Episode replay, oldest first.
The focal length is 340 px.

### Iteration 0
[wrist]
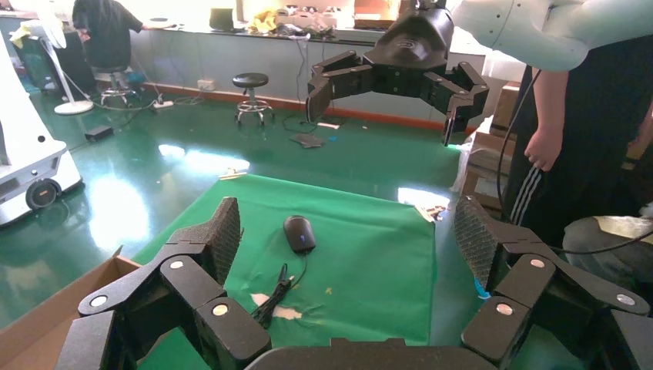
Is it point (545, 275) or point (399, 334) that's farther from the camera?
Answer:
point (399, 334)
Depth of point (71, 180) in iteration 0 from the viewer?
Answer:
2503 millimetres

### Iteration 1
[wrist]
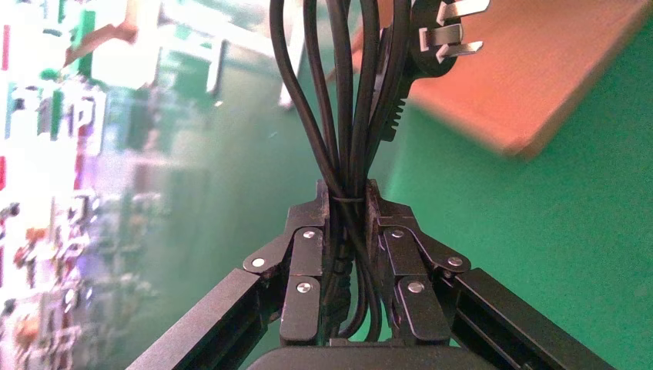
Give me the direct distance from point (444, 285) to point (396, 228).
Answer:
27 millimetres
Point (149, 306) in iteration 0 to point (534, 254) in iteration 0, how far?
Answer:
119 millimetres
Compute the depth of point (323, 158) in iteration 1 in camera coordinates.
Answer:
144 millimetres
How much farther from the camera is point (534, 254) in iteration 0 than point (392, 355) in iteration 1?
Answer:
38 millimetres
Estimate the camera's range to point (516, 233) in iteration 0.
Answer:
122 millimetres
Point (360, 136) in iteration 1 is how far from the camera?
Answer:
139 millimetres
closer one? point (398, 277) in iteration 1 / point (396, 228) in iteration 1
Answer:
point (398, 277) in iteration 1
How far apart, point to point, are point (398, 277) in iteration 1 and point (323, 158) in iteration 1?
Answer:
64 millimetres
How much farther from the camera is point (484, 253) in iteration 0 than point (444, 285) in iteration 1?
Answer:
23 millimetres
